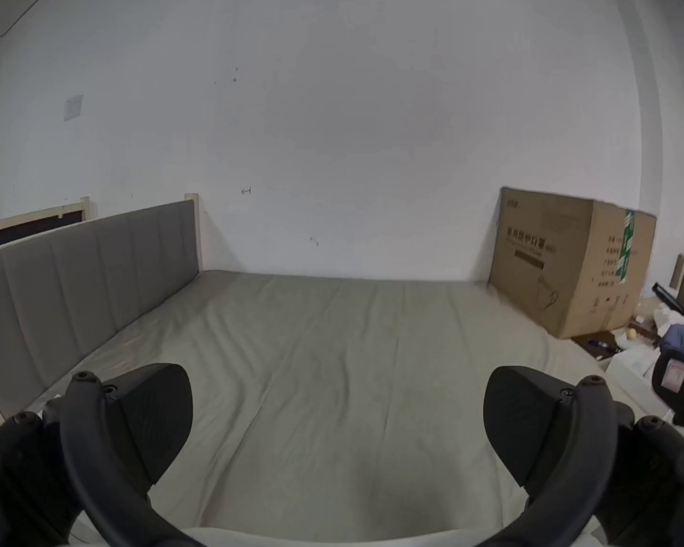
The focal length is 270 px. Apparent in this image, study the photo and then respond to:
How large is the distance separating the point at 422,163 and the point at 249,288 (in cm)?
95.1

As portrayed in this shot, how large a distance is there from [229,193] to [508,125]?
1.429 m

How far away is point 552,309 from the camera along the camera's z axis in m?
0.809

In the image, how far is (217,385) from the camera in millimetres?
562

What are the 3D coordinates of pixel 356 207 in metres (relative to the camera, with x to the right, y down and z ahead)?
(0.069, -0.301, 1.203)

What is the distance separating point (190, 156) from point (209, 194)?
0.725 feet

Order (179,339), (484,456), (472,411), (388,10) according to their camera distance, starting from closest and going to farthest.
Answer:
1. (484,456)
2. (472,411)
3. (179,339)
4. (388,10)

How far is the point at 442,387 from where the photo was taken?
0.602m

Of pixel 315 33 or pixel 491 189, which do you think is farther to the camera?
pixel 491 189

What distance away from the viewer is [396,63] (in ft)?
3.154

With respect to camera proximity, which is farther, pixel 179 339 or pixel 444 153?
pixel 444 153

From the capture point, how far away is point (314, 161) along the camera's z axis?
113.2cm

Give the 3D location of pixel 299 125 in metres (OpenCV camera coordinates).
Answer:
(-0.192, -0.658, 1.074)

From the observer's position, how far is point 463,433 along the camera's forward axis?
0.463 m

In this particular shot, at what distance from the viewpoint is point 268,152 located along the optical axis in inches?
43.93

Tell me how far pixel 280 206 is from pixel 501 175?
109.8cm

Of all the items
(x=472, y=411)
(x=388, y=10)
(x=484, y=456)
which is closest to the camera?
(x=484, y=456)

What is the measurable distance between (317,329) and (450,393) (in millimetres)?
439

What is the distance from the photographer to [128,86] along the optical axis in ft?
3.118

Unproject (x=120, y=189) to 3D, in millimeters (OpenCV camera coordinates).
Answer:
(-1279, -439, 1155)

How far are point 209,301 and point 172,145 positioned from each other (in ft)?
2.746

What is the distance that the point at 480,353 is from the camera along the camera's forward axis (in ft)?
2.380

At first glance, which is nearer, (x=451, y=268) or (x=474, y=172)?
(x=474, y=172)
